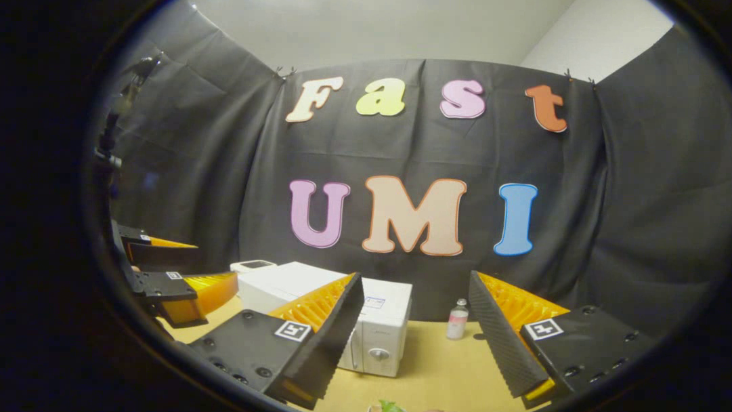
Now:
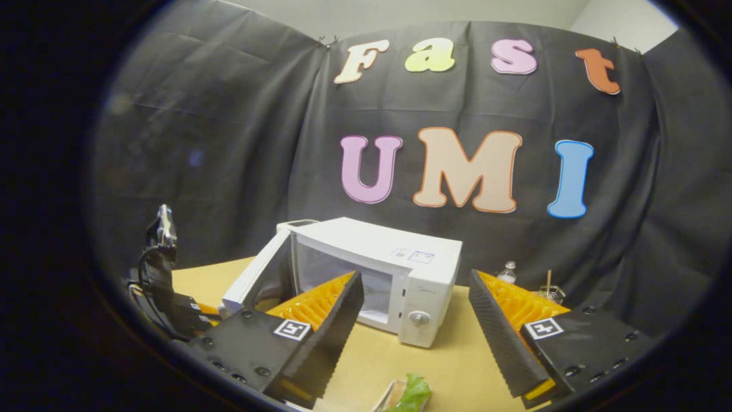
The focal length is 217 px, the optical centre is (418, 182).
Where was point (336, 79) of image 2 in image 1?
[287, 117]
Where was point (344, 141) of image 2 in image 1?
[293, 185]
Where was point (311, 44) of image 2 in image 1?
[267, 75]
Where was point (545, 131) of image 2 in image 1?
[489, 176]
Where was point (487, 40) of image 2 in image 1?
[439, 81]
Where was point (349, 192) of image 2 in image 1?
[299, 236]
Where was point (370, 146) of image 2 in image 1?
[319, 191]
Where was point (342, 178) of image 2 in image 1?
[291, 222]
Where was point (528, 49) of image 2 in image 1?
[478, 91]
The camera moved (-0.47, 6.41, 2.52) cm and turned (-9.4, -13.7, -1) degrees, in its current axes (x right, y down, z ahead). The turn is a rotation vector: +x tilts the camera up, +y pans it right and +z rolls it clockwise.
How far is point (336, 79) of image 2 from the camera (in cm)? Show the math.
Match in image 1: (287, 117)
Lens distortion: too large to triangulate
Depth ~ 98.4 cm
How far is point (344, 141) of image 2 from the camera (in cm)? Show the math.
Match in image 1: (293, 185)
Lens distortion: too large to triangulate
Depth ~ 92.1 cm
